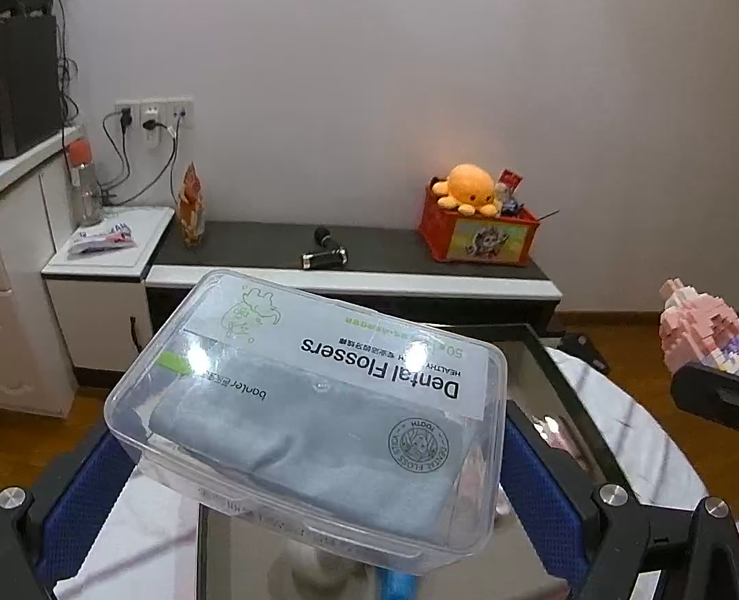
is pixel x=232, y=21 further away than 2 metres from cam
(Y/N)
N.
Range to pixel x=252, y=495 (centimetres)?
~7.8 centimetres.
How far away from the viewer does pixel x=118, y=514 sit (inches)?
~8.6 inches.
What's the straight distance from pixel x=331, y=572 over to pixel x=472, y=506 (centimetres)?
~16.1 centimetres.
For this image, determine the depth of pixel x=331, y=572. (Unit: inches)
~7.8 inches.
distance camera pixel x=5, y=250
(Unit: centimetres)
~68.5 centimetres.
